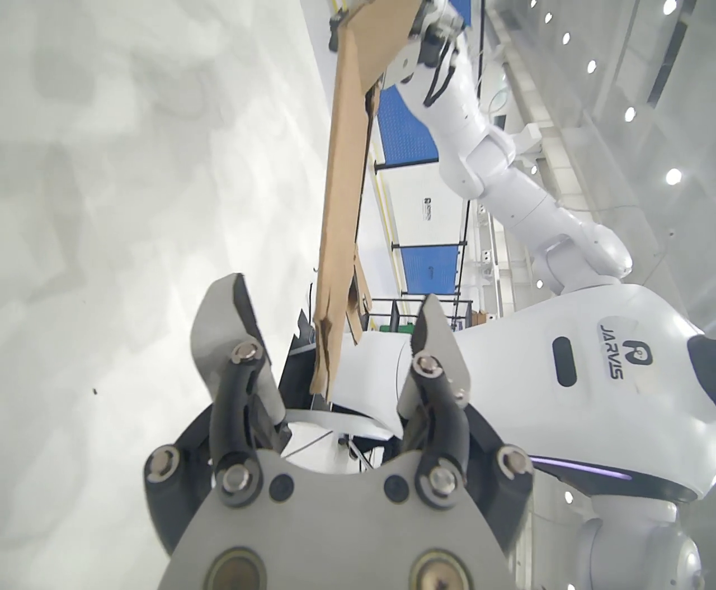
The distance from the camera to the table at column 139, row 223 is 208 millimetres.
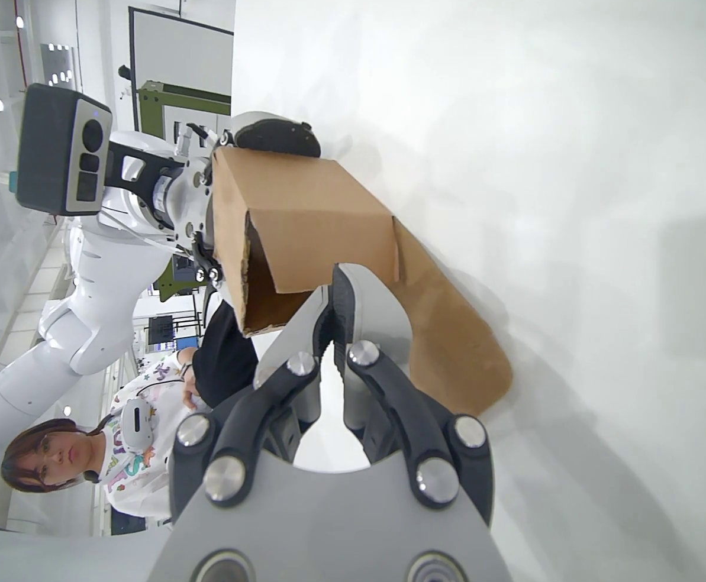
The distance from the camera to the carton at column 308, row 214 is 135 millimetres.
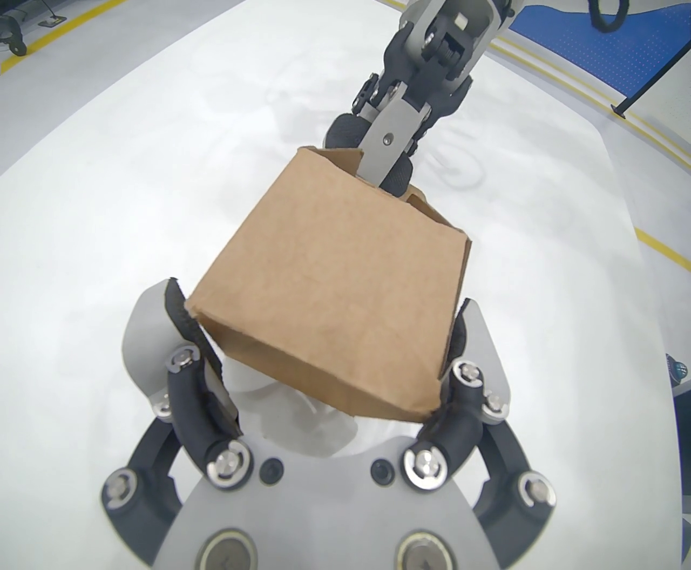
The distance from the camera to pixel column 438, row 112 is 135 millimetres.
